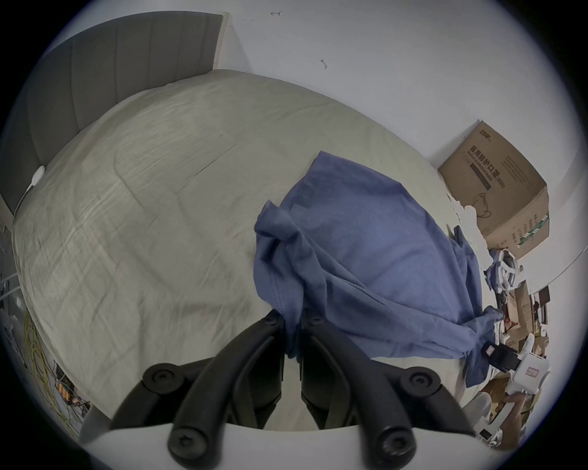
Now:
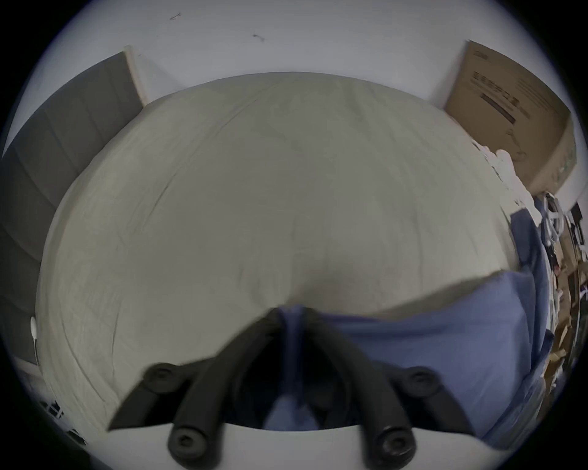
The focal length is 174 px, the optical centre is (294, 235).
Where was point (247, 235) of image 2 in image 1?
[306, 160]
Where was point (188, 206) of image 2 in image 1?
[277, 139]
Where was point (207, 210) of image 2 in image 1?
[287, 144]
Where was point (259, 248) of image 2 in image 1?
[311, 165]
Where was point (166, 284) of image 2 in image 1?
[261, 158]
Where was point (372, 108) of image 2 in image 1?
[379, 144]
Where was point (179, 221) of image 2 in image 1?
[271, 141]
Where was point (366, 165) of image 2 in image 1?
[362, 163]
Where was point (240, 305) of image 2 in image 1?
[299, 177]
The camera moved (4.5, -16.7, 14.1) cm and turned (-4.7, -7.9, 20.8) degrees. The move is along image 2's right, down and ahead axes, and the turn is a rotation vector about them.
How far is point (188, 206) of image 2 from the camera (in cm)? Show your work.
In image 1: (277, 139)
Lens distortion: too large to triangulate
Depth ≈ 15.5 cm
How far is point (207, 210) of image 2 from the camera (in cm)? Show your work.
In image 1: (287, 144)
Lens distortion: too large to triangulate
Depth ≈ 15.2 cm
